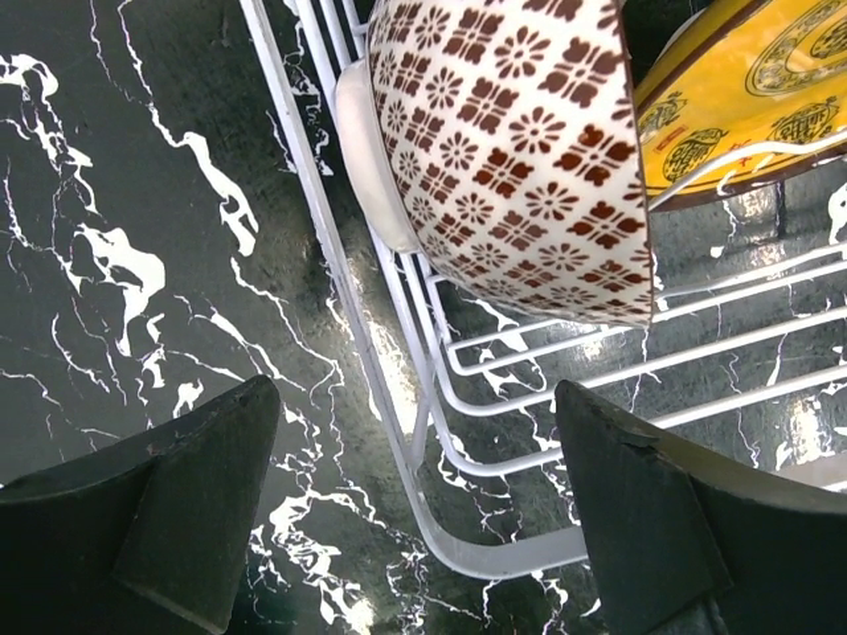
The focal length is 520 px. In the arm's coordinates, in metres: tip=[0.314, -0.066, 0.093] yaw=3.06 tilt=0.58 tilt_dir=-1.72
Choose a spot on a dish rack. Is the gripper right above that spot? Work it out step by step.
Dish rack: at (416, 287)
Where the gripper would land: (412, 313)
Error right in the image ≈ 0.001 m
Error up in the image ≈ 0.011 m
Image right, in the arm's axes = (cos(yaw), sin(yaw)) = (cos(3.06), sin(3.06)) = (-0.997, 0.082)
Image up, in the arm's axes = (-sin(yaw), cos(yaw)) = (-0.082, -0.997)
Move = error right × image right + error up × image up = 0.001 × (-0.997, 0.082) + 0.011 × (-0.082, -0.997) = (-0.002, -0.011) m
Goal = tip + move = (0.314, -0.066) + (-0.002, -0.011) = (0.312, -0.077) m
Length of the move = √((-0.002)² + (-0.011)²) = 0.011 m
Lined up (within 0.02 m)? 0.011 < 0.02, so yes
